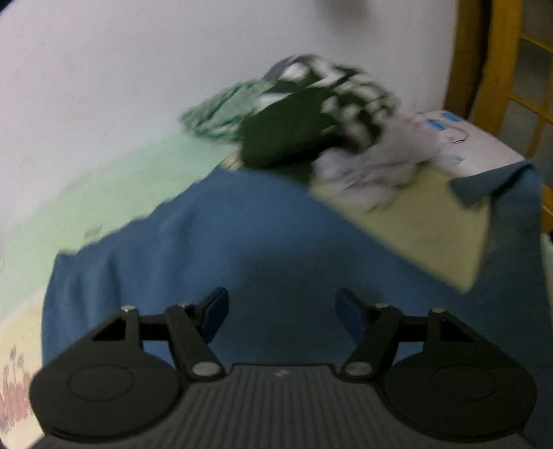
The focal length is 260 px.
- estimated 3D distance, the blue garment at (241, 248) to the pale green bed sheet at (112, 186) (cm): 27
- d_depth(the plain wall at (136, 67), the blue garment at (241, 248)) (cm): 13
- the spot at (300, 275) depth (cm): 19
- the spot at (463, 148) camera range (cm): 63
